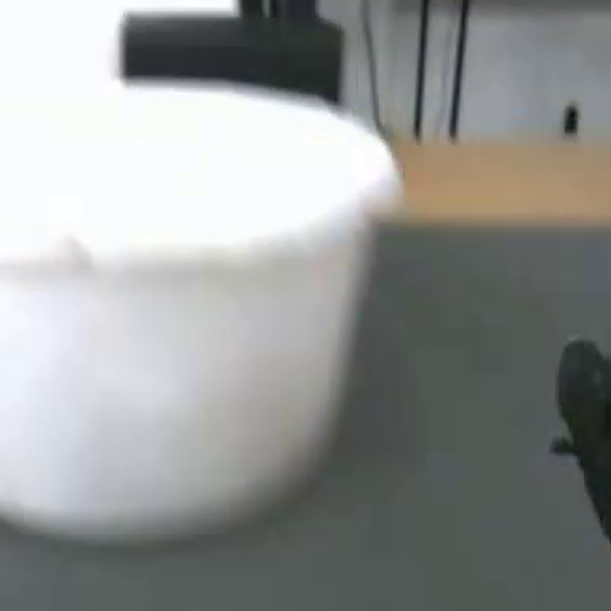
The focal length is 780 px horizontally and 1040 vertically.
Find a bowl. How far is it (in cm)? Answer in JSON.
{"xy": [120, 301], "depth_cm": 24.7}
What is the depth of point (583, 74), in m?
3.129
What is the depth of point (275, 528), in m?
0.308
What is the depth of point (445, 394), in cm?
39.1
